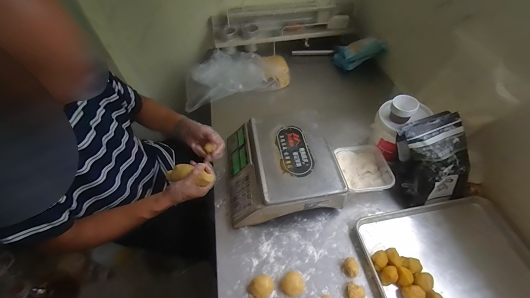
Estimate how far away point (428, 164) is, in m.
0.66
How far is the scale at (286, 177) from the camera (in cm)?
78.1
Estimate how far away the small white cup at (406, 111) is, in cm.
72.9
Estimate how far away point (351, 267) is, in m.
0.62
